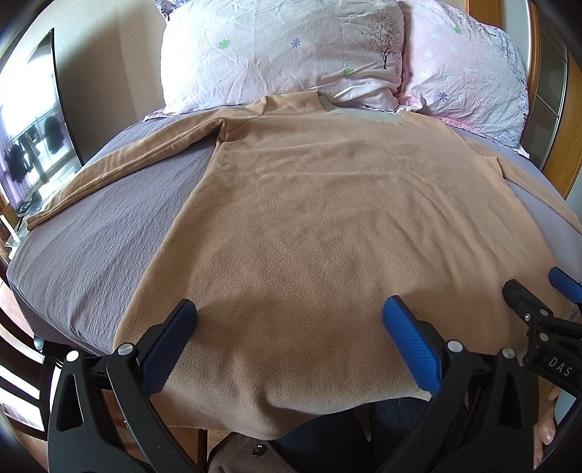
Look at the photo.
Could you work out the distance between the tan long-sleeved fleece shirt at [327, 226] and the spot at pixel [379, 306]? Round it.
The actual distance between the tan long-sleeved fleece shirt at [327, 226] and the spot at pixel [379, 306] is close to 6cm.
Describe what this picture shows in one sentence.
A tan long-sleeved top is spread out on a bed with a grey sheet and white patterned pillows, with black and blue gripper fingers in the foreground.
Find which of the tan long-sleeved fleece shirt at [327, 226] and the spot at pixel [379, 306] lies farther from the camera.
Of the tan long-sleeved fleece shirt at [327, 226] and the spot at pixel [379, 306], the one with the larger depth is the tan long-sleeved fleece shirt at [327, 226].
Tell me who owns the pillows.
I can't tell from the photo who owns the pillows.
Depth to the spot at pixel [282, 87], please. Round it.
Seen from the camera, the spot at pixel [282, 87] lies at a depth of 34cm.
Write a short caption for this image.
Tan top laid out on a bed
